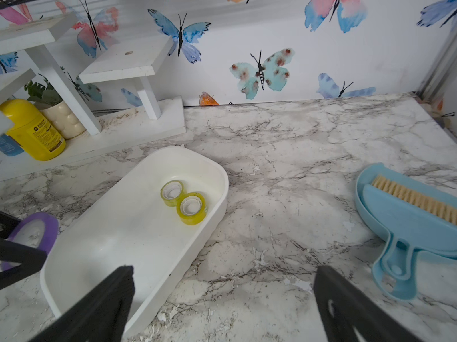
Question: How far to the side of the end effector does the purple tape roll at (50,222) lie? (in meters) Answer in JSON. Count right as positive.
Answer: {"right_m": -0.158}

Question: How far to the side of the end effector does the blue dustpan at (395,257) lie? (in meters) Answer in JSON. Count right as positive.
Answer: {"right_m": 0.198}

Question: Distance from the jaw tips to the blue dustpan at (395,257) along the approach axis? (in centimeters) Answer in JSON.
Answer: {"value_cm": 9.2}

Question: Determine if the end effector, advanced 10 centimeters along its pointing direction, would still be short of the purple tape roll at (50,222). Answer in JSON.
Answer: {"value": false}

